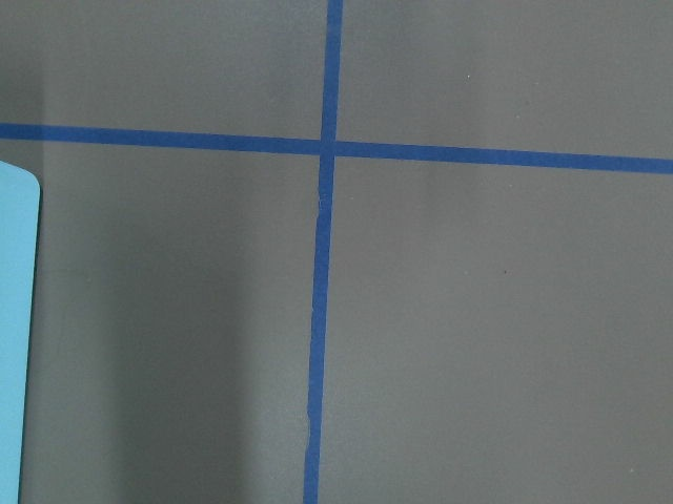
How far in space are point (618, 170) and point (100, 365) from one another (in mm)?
393

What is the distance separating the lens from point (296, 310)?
342mm

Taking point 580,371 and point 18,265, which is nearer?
point 18,265

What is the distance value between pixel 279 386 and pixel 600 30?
342mm

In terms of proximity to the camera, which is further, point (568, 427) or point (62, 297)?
point (568, 427)

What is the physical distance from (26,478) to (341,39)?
14.83 inches

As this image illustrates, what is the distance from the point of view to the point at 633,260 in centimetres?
35.3

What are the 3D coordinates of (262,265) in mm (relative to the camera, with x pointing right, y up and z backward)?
(-52, -10, -339)

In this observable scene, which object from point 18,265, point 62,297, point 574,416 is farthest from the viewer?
point 574,416

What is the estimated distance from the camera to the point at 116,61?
1.079 feet

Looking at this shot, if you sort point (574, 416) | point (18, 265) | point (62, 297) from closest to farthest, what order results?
point (18, 265), point (62, 297), point (574, 416)

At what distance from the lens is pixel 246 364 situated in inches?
13.45

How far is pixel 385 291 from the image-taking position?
1.131 ft

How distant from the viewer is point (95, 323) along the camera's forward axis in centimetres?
33.5

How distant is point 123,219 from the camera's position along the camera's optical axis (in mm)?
333

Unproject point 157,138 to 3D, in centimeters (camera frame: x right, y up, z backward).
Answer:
(-12.3, 7.7, -33.2)

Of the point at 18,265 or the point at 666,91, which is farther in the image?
the point at 666,91

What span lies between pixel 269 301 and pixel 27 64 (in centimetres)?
22.9

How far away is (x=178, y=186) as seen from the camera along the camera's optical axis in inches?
13.16

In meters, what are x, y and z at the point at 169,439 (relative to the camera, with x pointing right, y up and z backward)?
(-0.117, -0.133, -0.341)

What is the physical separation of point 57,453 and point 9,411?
0.049 meters

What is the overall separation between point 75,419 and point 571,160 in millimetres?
395

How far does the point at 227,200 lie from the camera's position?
1.104ft
